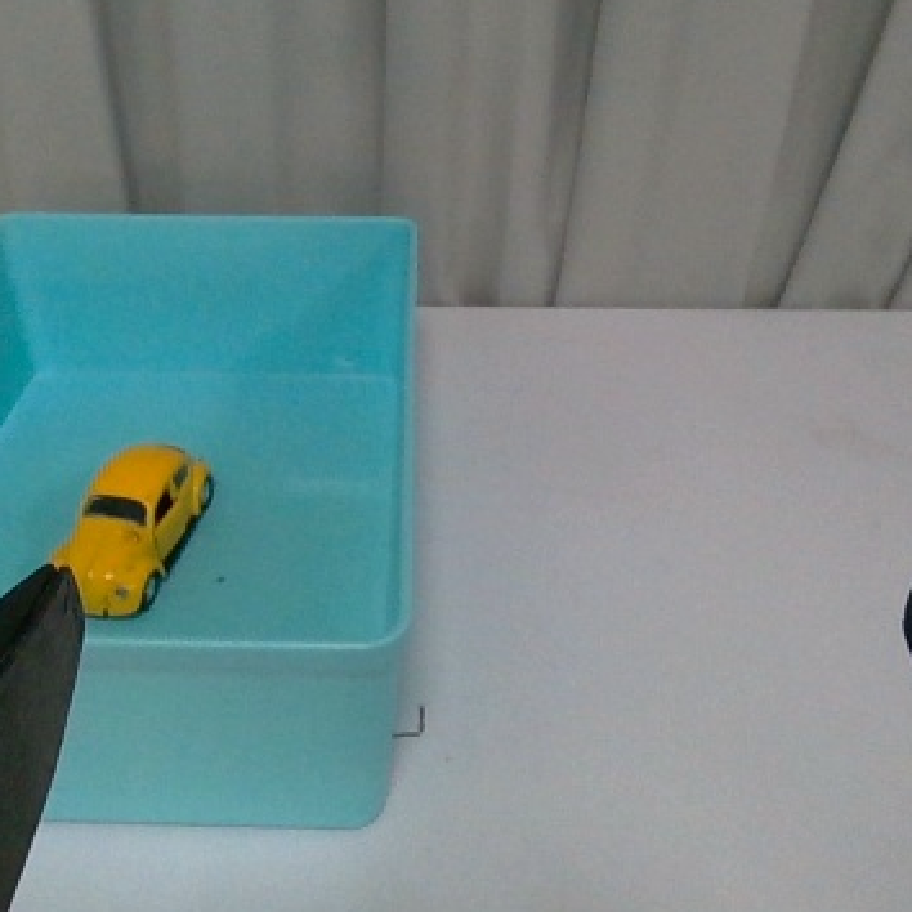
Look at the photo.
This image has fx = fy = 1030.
Prompt: How far is the toy at [148, 495] from where the fingertips are?
Response: Around 0.349 m

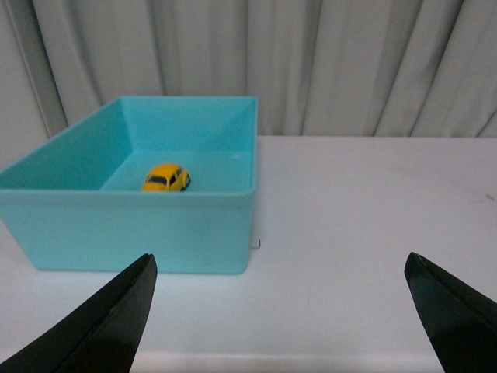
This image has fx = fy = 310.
Prompt: How far is the toy at [168, 176] from where the fingertips are?
Response: Around 0.334 m

